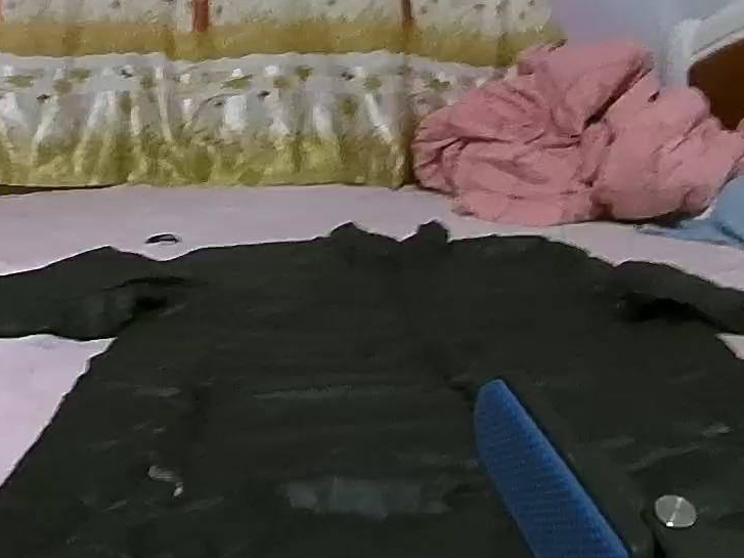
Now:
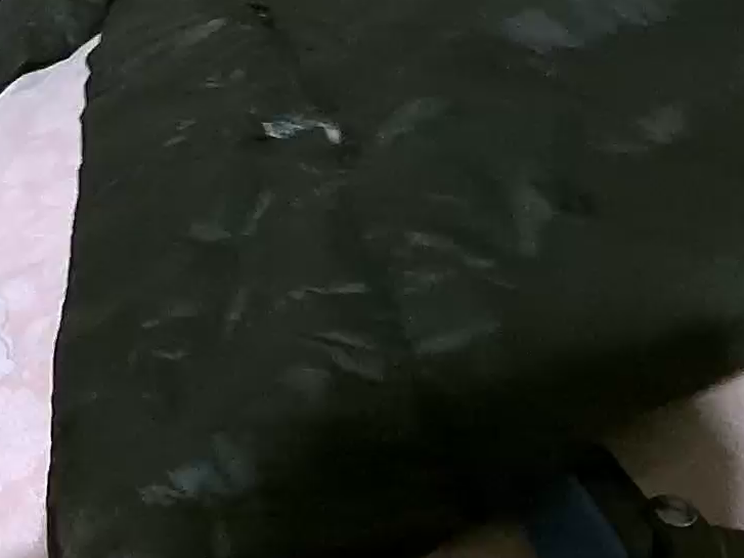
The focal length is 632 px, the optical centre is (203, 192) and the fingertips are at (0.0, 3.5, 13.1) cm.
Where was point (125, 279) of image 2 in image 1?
[32, 495]
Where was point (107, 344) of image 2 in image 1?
[5, 518]
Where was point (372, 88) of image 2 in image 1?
[208, 479]
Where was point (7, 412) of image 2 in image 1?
out of view
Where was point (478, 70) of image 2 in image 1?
[257, 499]
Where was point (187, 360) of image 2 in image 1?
[38, 543]
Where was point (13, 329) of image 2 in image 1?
out of view
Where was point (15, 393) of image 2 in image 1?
out of view
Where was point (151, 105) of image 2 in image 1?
[104, 418]
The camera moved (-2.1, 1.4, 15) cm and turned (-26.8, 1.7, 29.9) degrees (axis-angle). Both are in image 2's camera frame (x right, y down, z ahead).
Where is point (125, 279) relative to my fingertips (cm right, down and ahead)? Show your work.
Same point in image 1: (32, 495)
Lens distortion: too large to triangulate
Depth by eye ≈ 16.6 cm
Right of the camera = (x - centre x) · depth / focal length = (125 - 203) · 16.6 / 632 = -2.0 cm
Down from the camera = (y - centre y) · depth / focal length = (279 - 192) · 16.6 / 632 = 2.3 cm
From the fingertips = (right, down, depth) - fingertips = (-2.0, 2.3, 16.6) - (0.0, 3.5, 13.1) = (-2.0, -1.2, 3.5) cm
Would closing now pinch that exact spot? no
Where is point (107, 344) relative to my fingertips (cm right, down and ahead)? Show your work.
Same point in image 1: (5, 518)
Lens distortion: too large to triangulate
Depth by eye ≈ 14.7 cm
Right of the camera = (x - centre x) · depth / focal length = (107 - 203) · 14.7 / 632 = -2.2 cm
Down from the camera = (y - centre y) · depth / focal length = (344 - 192) · 14.7 / 632 = 3.5 cm
From the fingertips = (right, down, depth) - fingertips = (-2.2, 3.5, 14.7) - (0.0, 3.5, 13.1) = (-2.2, 0.0, 1.6) cm
Would closing now pinch that exact spot? no
